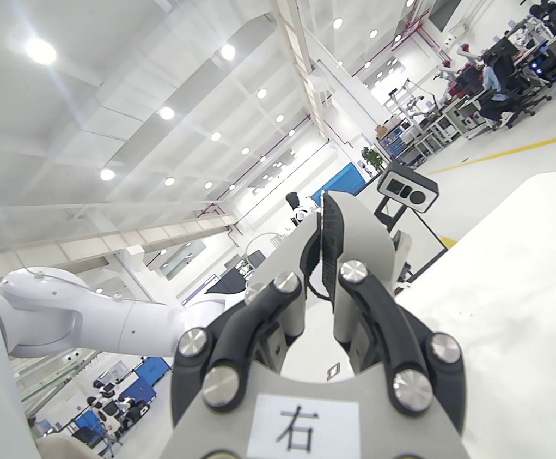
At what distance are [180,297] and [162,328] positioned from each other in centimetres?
691.6

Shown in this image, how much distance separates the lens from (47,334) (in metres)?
0.436

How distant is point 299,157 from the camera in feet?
22.581

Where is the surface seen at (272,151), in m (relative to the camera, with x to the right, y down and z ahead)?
(-0.126, -2.088, 6.877)

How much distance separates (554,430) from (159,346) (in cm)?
54.0

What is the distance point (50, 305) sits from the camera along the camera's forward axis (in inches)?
17.18

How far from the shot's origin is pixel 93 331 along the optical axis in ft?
1.533

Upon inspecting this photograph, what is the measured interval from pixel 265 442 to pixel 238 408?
1.0 centimetres

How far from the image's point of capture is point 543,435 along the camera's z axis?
0.609 feet

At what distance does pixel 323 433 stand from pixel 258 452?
0.014 m

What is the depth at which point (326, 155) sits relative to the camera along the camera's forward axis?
6.758 meters

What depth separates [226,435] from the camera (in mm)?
60

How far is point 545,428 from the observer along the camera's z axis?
18.9 cm

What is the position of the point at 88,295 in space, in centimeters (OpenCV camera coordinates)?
(-33.3, 11.5, 48.3)

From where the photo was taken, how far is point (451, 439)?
0.172 feet

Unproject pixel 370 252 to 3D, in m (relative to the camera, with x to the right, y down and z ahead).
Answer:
(0.037, 0.009, 0.103)
